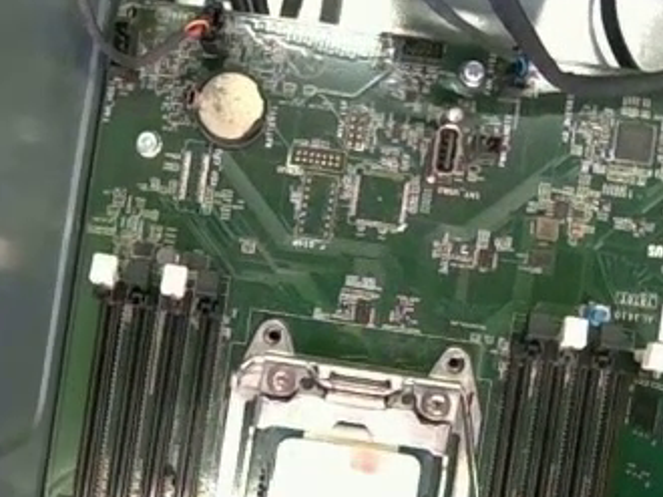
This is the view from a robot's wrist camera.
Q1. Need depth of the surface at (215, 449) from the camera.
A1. 23.8cm

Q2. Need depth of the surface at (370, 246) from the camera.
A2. 24.3cm

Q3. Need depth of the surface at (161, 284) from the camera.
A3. 23.0cm

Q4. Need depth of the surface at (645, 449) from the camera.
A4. 21.9cm

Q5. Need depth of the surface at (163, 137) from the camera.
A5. 24.5cm

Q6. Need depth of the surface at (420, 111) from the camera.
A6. 24.6cm

